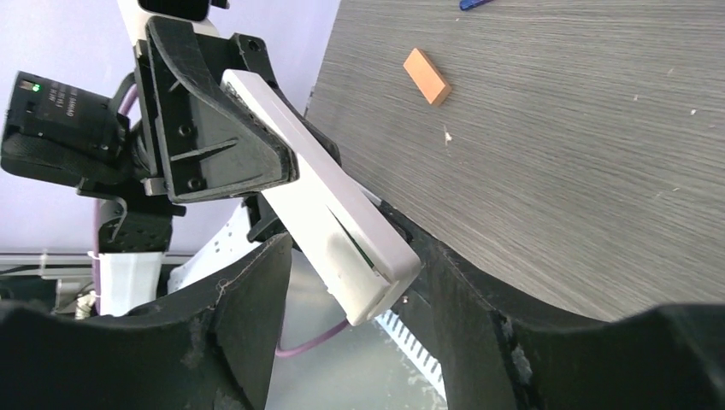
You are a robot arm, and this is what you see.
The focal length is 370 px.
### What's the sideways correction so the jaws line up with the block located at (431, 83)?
right 3 inches

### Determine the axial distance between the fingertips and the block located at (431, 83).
11 inches

